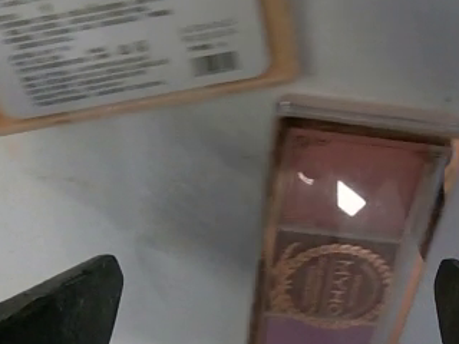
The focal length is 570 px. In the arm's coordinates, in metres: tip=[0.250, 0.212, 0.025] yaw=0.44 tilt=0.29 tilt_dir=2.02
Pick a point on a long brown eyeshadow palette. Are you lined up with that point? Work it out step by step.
Long brown eyeshadow palette: pixel (362, 179)
Spot straight below the gripper: (275, 257)
Offset right in the picture ≈ 0.022 m
Offset up in the picture ≈ 0.025 m
Picture right, in the arm's axes = (cos(yaw), sin(yaw)) = (cos(0.44), sin(0.44)) = (0.905, 0.426)
Picture up, in the arm's axes = (-sin(yaw), cos(yaw)) = (-0.426, 0.905)
Move = offset right × picture right + offset up × picture up = 0.022 × (0.905, 0.426) + 0.025 × (-0.426, 0.905) = (0.009, 0.032) m
Target = tip + move = (0.250, 0.212) + (0.009, 0.032) = (0.259, 0.244) m
Distance to move = √(0.009² + 0.032²) = 0.033 m
Lined up (within 0.02 m)? 0.033 ≥ 0.02, so no
